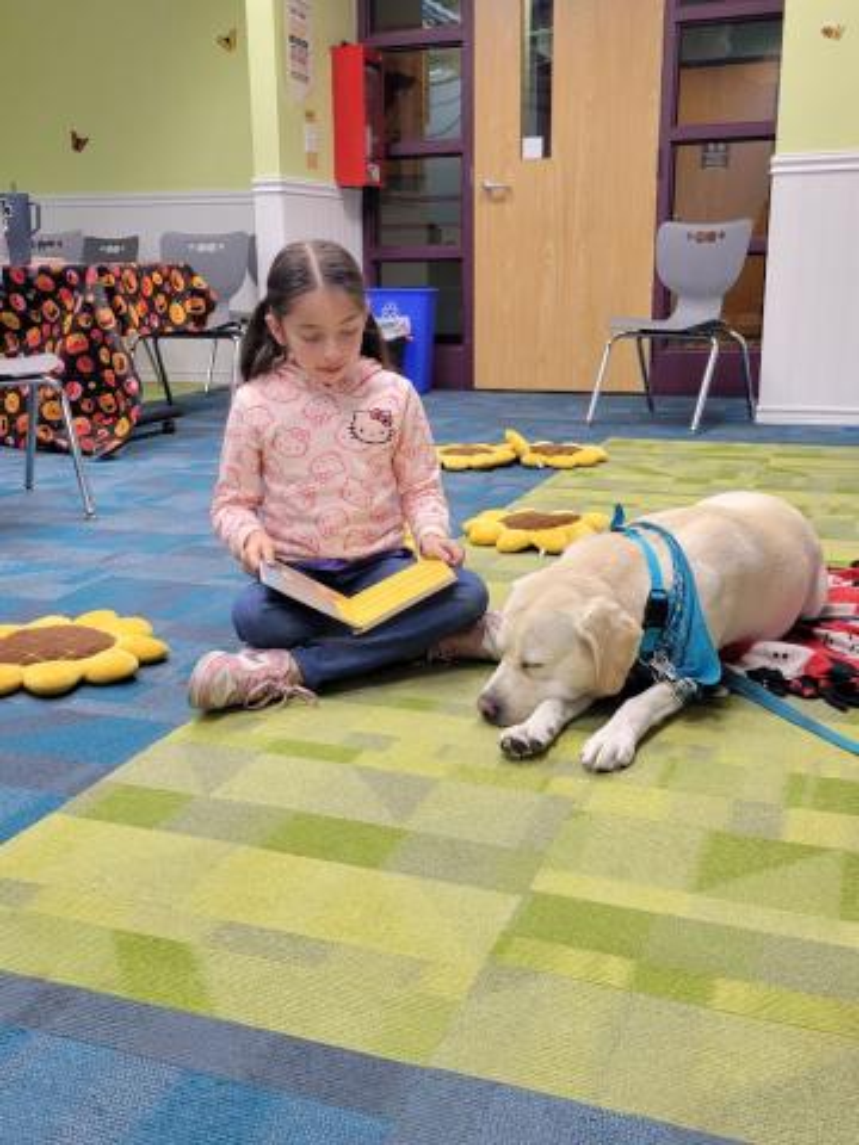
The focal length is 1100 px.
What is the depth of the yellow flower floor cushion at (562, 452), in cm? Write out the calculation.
Opposite edges: (504, 440), (607, 458)
Real span ≈ 36.5 cm
Span in the image = √((607 − 504)² + (458 − 440)²) = 105 px
Depth = focal length × real span ÷ span in the image = 1100 × 36.5 ÷ 105 = 382.4 cm
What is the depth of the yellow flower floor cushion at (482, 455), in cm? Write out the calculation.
Opposite edges: (439, 458), (516, 454)
Real span ≈ 26.9 cm
Span in the image = √((516 − 439)² + (458 − 454)²) = 77 px
Depth = focal length × real span ÷ span in the image = 1100 × 26.9 ÷ 77 = 384.3 cm
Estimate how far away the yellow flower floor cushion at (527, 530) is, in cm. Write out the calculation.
Opposite edges: (464, 524), (602, 530)
Real span ≈ 34.4 cm
Span in the image = √((602 − 464)² + (530 − 524)²) = 138 px
Depth = focal length × real span ÷ span in the image = 1100 × 34.4 ÷ 138 = 274.2 cm
